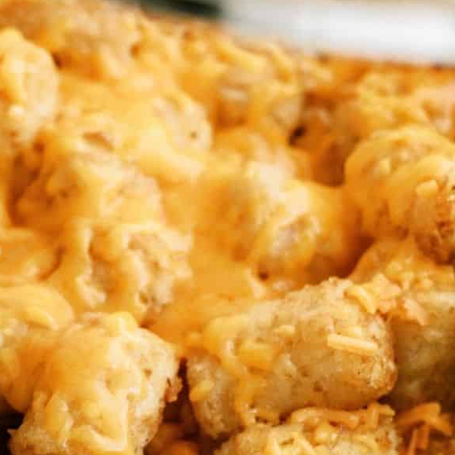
Prompt: Not the length, the width: how wide is the tater tot at pixel (290,358)?
Response: 1.6 cm

Prompt: how long is the tater tot at pixel (290,358) actually, not in the image
[1] 1.8 cm
[2] 3.1 cm
Response: [2] 3.1 cm

